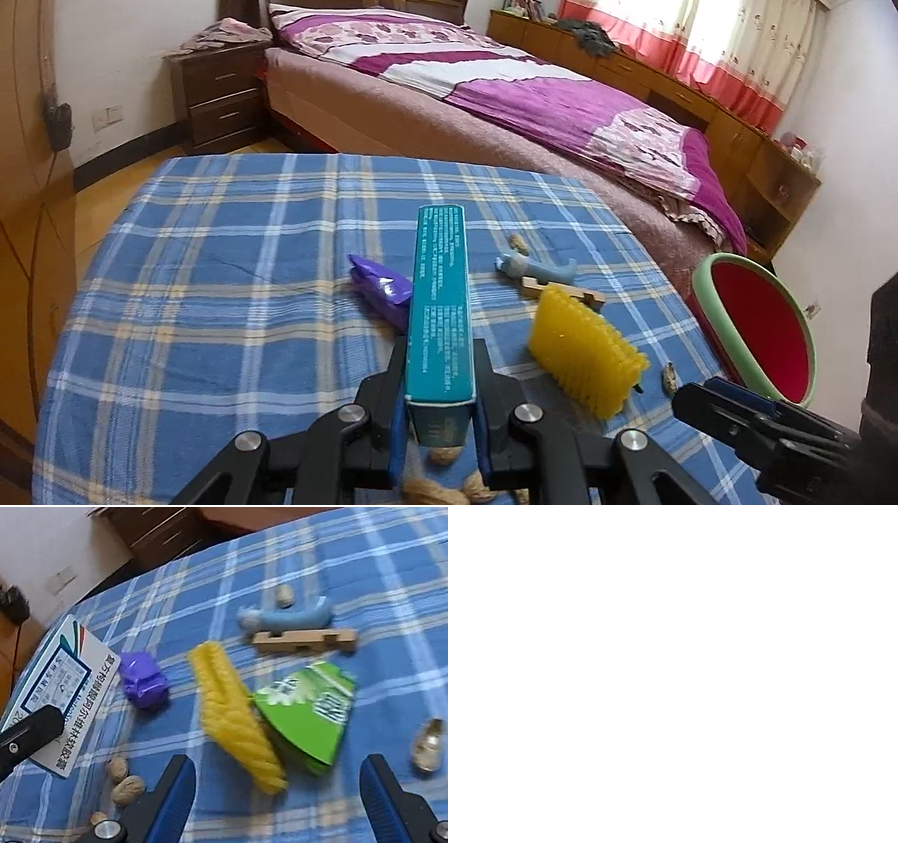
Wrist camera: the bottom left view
the purple wrapper located at (x=142, y=680) z-depth (centimeters)	25
true distance the yellow brush located at (x=236, y=725) to the green packet located at (x=311, y=712) (centimeters)	4
depth of the green packet located at (x=311, y=712) (centimeters)	18
